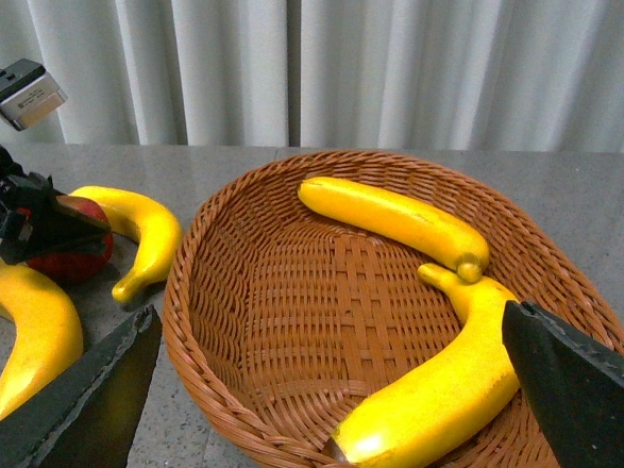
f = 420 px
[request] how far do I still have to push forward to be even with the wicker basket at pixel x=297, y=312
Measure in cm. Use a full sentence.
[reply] The along-axis distance from the fingertips to the wicker basket at pixel x=297, y=312 works out to 16.4 centimetres.
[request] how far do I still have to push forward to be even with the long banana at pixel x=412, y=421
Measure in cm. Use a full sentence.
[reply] The along-axis distance from the fingertips to the long banana at pixel x=412, y=421 works out to 5.0 centimetres.
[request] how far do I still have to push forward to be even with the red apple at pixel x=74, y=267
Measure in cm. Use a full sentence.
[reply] The along-axis distance from the fingertips to the red apple at pixel x=74, y=267 works out to 20.4 centimetres.
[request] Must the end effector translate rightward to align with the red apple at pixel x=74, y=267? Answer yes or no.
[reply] no
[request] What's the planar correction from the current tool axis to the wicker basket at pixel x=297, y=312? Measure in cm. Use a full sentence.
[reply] To center the wicker basket at pixel x=297, y=312 on the tool axis, the gripper moves 0.1 centimetres right and 14.9 centimetres down.
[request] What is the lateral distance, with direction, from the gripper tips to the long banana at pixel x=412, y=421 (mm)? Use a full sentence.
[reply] The lateral move that lines the hand up with the long banana at pixel x=412, y=421 is 53 millimetres right.
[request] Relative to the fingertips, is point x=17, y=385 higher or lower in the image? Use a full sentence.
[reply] In the image, point x=17, y=385 appears lower than the fingertips.
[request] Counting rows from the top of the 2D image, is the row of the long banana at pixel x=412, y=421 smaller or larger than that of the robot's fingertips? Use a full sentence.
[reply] The row number is larger for the long banana at pixel x=412, y=421.
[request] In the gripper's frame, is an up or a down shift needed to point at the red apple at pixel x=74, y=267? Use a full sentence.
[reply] In the tool frame, the vertical direction toward the red apple at pixel x=74, y=267 is down.
